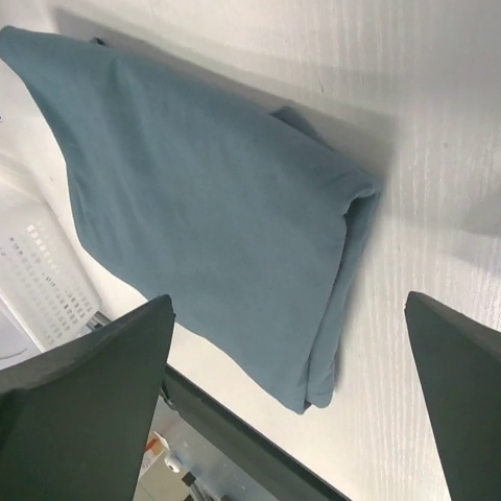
Is the pointing axis of your fingers within 1 inch of the cloth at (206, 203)? (Y/N)
N
How much approach distance remains between the fingertips and the cloth?
3.6 inches
